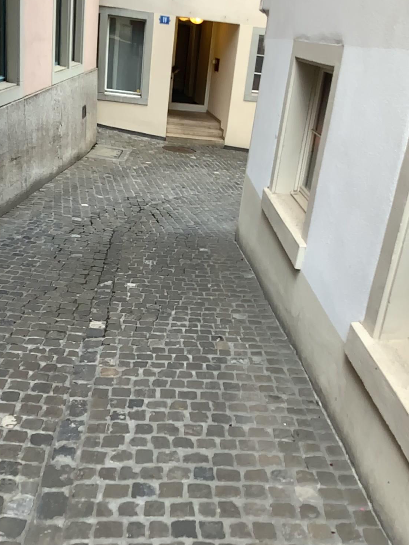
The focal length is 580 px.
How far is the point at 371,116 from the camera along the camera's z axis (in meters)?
2.70

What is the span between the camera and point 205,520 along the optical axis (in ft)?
7.22

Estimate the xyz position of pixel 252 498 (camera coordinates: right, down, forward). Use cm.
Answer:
(19, 89, 233)

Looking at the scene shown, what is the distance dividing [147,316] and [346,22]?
2.22 metres

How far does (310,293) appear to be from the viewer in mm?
3424

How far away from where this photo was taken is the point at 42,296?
4.18 meters

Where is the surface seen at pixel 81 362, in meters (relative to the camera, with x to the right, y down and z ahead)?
(-0.69, 0.50, 3.29)

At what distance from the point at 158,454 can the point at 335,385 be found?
91 cm

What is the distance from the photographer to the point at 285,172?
4.85 meters

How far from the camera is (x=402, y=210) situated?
233 centimetres

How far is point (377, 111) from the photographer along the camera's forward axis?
263 cm

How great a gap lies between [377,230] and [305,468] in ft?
3.52

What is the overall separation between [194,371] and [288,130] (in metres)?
2.37

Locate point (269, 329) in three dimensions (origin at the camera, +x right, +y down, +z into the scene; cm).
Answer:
(44, 39, 399)

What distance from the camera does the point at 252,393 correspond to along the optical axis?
3117 millimetres

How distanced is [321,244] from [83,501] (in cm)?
184

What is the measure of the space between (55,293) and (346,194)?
2.29m

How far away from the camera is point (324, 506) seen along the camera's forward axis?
7.58 ft
